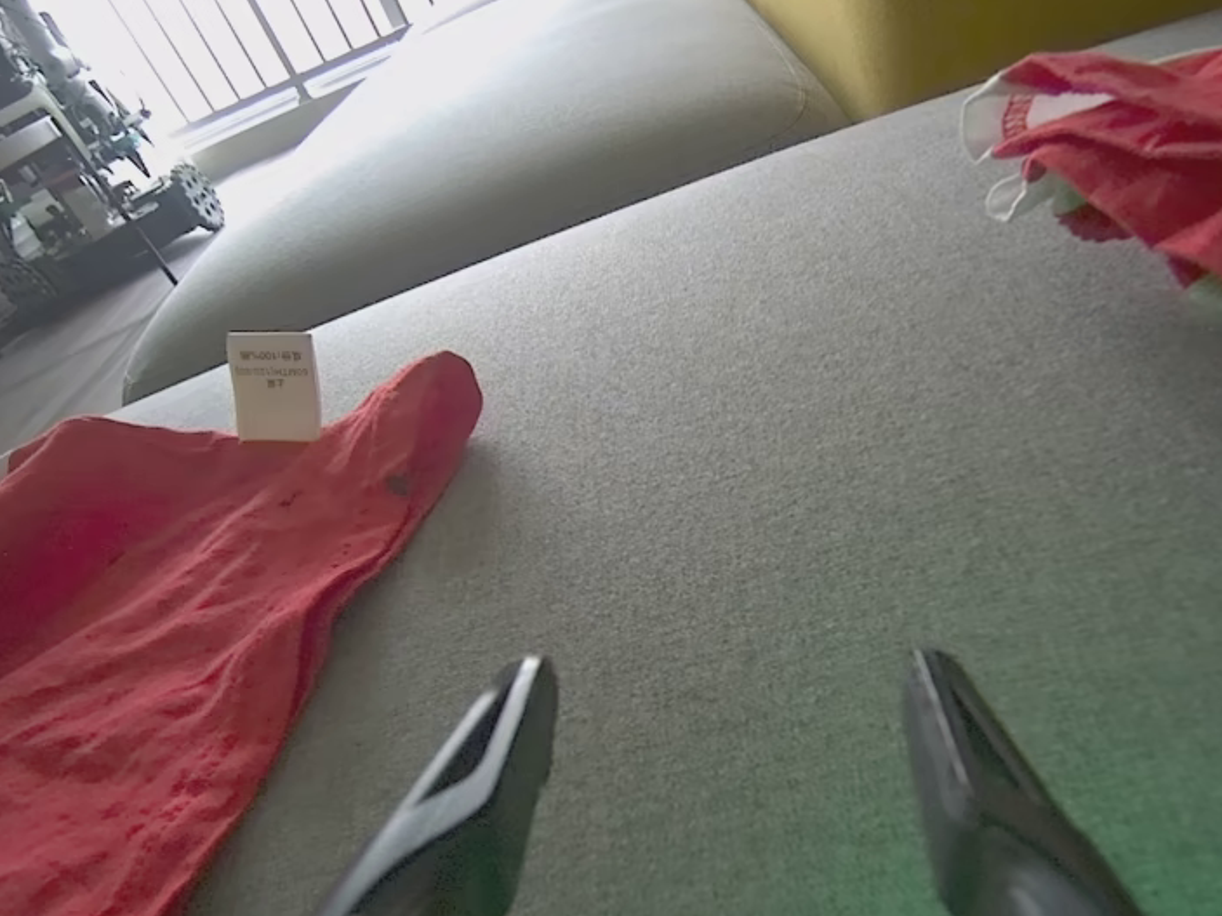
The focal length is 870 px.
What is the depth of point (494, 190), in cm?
57.2
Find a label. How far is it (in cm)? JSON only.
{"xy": [268, 355], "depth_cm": 24.5}
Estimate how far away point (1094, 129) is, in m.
0.169
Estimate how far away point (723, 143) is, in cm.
54.0
